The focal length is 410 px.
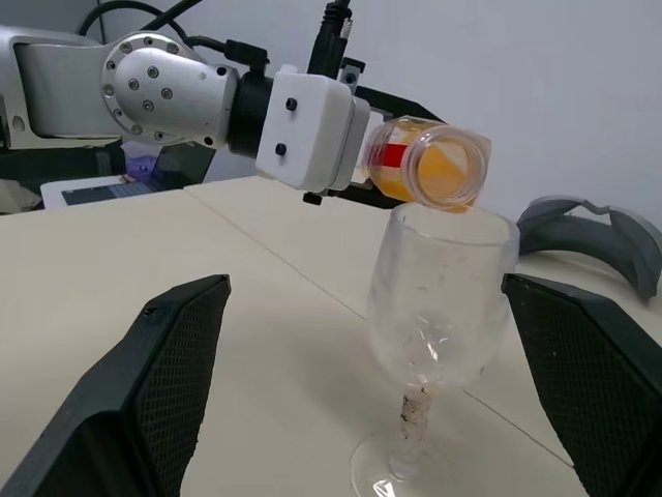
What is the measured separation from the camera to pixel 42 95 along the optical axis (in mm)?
203

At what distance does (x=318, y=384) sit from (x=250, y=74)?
0.754 feet

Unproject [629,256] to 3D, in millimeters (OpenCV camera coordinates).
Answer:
(357, 11, 479)

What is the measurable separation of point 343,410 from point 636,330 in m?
0.260

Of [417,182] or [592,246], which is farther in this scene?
[592,246]

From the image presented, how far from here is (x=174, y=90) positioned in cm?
20.8

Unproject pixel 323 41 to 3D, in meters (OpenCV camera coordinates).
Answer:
(-0.001, -0.098, 0.195)

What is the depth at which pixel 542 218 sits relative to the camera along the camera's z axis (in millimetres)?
506

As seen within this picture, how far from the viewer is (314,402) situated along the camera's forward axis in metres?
0.307

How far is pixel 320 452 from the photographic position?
0.884 feet

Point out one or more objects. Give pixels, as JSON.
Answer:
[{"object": "glass", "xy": [441, 311]}, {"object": "orange drink", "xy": [447, 167]}]

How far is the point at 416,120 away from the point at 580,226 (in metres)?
0.442

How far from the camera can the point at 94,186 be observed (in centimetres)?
99.9

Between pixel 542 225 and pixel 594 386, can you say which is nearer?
pixel 594 386

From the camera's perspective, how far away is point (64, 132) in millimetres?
212

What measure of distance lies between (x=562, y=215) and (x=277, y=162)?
464 millimetres

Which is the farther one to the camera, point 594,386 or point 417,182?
point 417,182

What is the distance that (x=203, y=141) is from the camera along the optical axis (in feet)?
0.736
